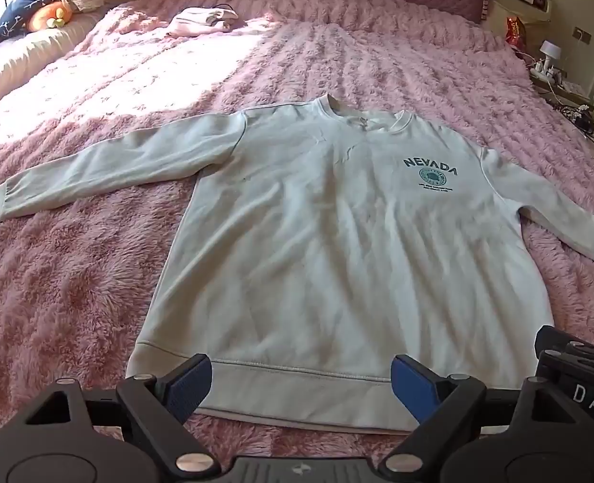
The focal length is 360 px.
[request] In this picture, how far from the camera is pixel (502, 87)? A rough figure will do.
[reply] Maybe 104 centimetres.
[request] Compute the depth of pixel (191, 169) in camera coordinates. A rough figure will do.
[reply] 52 centimetres.
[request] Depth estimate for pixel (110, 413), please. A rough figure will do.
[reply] 8 centimetres, roughly.
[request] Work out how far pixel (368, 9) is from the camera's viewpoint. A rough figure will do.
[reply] 147 centimetres from the camera.
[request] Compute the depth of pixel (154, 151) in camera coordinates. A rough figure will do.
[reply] The depth is 56 centimetres.
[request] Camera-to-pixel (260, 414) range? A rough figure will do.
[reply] Its depth is about 28 centimetres.
